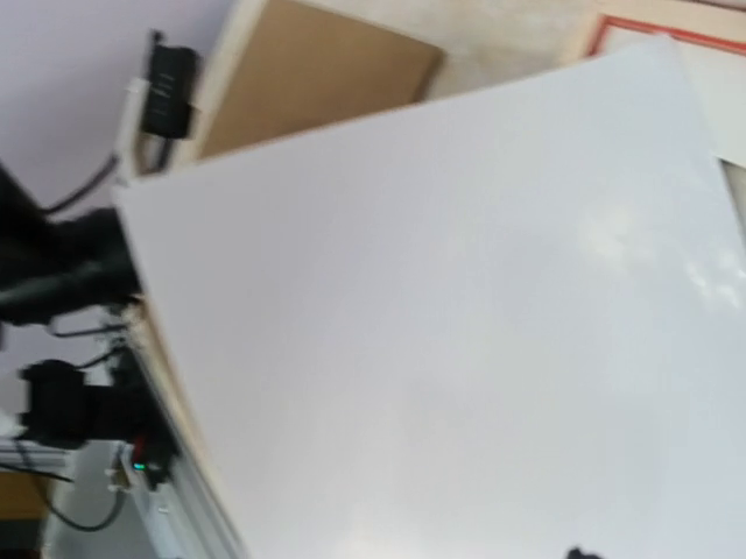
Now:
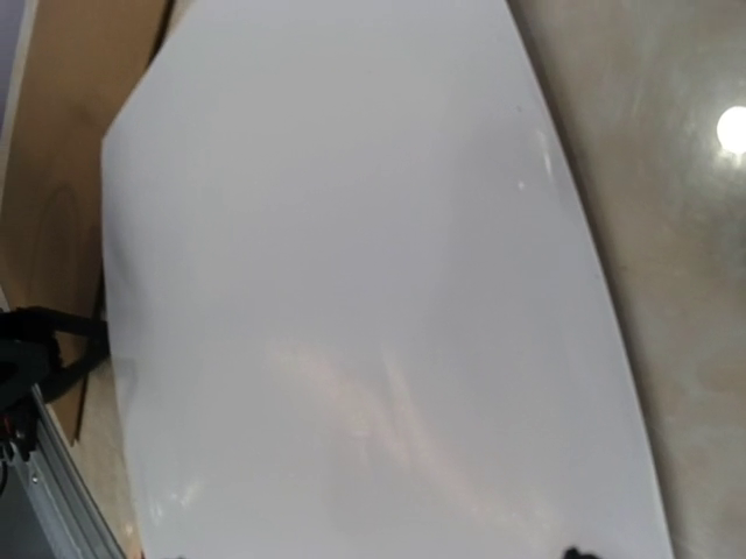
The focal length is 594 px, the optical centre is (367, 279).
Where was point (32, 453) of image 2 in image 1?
[161, 485]
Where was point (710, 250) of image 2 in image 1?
out of view
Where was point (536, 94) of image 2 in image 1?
out of view
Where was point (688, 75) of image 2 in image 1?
out of view
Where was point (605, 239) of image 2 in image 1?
out of view
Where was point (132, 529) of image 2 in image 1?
out of view
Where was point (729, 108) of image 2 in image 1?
out of view
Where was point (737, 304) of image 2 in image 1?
out of view
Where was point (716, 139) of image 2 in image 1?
out of view
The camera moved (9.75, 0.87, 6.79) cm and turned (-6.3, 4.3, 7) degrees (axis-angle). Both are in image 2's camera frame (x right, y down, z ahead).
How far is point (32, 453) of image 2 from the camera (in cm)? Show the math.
Same point in image 1: (161, 485)
Lens distortion: too large to triangulate
Estimated depth ≈ 54.1 cm
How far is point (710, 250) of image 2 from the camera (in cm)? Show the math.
Same point in image 1: out of view, so can't triangulate
Estimated depth ≈ 14.0 cm
